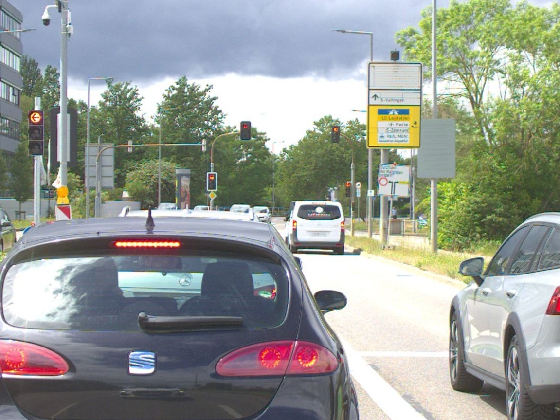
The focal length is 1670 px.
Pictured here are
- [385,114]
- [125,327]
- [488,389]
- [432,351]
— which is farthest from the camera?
[385,114]

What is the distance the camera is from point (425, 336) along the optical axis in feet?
66.1

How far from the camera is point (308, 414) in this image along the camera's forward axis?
6.38 metres

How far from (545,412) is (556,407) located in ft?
0.42

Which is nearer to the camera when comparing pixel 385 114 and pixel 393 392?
pixel 393 392

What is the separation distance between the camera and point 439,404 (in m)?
13.0

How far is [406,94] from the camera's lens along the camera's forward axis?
67886mm

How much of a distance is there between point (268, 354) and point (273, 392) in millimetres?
144

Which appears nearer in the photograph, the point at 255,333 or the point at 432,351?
the point at 255,333

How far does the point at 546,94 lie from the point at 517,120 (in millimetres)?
1964

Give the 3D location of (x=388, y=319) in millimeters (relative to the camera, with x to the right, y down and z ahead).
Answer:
(1491, 1495, 22822)

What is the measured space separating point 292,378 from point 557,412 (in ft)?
15.1

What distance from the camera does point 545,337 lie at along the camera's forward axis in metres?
10.6

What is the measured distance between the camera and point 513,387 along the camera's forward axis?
11.8 m

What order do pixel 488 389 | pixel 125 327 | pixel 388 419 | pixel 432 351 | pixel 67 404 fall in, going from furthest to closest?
pixel 432 351
pixel 488 389
pixel 388 419
pixel 125 327
pixel 67 404

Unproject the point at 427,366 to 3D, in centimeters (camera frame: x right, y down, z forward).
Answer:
(144, 152, 1628)

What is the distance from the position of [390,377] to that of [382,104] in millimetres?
52696

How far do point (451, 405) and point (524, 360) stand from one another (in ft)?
6.74

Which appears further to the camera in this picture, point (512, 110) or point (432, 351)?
point (512, 110)

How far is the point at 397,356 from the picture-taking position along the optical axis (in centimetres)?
1730

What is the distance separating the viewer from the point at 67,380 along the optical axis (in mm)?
6329

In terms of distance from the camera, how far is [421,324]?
2185 centimetres

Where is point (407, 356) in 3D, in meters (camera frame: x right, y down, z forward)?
(1.33, 1.50, 17.31)
